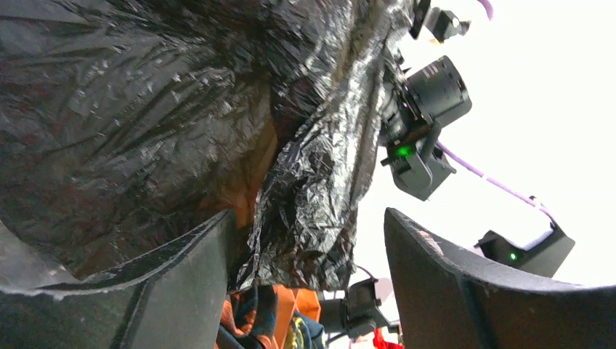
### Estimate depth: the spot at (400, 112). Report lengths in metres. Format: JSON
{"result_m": 0.354}

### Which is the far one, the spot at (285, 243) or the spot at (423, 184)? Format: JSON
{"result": "spot at (423, 184)"}

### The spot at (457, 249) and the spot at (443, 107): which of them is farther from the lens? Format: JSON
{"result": "spot at (443, 107)"}

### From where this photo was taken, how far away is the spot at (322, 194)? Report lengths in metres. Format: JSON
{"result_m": 0.128}

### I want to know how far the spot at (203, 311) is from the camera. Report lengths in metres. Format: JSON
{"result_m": 0.100}

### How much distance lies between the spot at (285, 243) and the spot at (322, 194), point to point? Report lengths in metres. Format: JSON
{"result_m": 0.026}

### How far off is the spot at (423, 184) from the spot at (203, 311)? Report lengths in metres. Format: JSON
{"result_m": 0.332}

